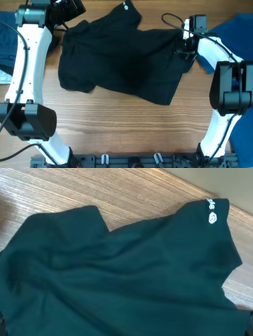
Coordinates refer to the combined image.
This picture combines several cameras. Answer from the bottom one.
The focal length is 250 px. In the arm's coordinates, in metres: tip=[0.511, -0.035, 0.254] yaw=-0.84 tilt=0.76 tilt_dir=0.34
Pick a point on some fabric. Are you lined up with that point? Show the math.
Fabric: at (127, 304)
Where the gripper would land if it went straight down: (60, 301)
Error right in the image ≈ 0.097 m
Error up in the image ≈ -0.002 m
Image right, in the arm's axes = (cos(yaw), sin(yaw)) = (cos(-0.84), sin(-0.84)) = (0.667, -0.745)
Image up, in the arm's axes = (-sin(yaw), cos(yaw)) = (0.745, 0.667)
Move = error right × image right + error up × image up = 0.097 × (0.667, -0.745) + (-0.002) × (0.745, 0.667) = (0.063, -0.074) m
New position = tip + move = (0.511, -0.035) + (0.063, -0.074) = (0.574, -0.109) m
Distance to move = √(0.063² + (-0.074)²) = 0.097 m
Lined up (within 0.02 m)? 0.097 ≥ 0.02, so no
